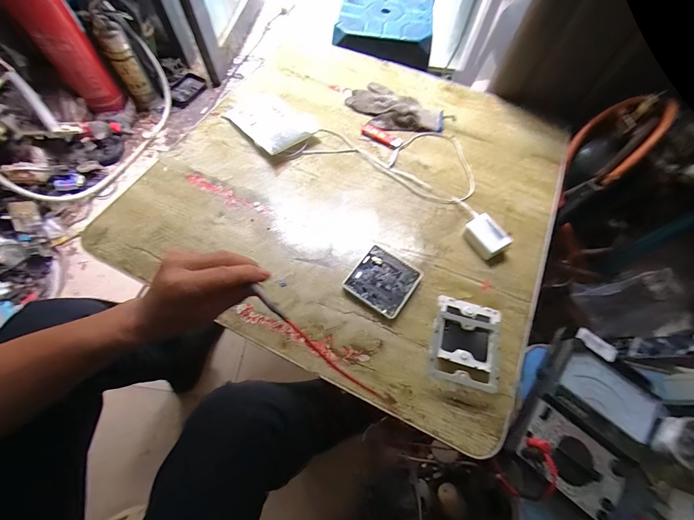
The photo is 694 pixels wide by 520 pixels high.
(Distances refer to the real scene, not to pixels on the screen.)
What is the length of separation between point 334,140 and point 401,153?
0.424 ft

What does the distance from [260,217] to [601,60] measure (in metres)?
0.70

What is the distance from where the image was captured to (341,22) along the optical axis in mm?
789

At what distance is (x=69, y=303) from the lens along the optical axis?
428mm

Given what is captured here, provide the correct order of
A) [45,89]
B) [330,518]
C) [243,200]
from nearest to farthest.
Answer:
[243,200] < [330,518] < [45,89]

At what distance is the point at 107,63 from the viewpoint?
42.23 inches

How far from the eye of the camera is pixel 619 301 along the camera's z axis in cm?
60.2

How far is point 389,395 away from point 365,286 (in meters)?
0.15

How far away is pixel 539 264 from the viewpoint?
48.0cm

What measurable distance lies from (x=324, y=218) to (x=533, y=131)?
469 millimetres

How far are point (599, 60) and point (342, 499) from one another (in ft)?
3.40

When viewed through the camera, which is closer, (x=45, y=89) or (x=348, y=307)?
(x=348, y=307)

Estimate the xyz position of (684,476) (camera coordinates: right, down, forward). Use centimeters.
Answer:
(39.5, 25.4, 36.1)

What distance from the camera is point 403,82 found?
2.262ft

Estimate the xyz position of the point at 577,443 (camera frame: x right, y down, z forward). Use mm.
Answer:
(257, 205, 344)

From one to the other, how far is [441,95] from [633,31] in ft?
1.07

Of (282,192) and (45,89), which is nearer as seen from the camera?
(282,192)

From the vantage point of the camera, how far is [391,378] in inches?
15.62

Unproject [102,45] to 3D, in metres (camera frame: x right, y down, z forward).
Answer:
(-0.820, -0.719, 1.032)

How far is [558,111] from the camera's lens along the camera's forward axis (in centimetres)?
67.4

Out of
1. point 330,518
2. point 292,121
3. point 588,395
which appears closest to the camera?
point 588,395

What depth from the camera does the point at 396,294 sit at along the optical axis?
437 mm

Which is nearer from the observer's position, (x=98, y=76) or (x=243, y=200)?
(x=243, y=200)
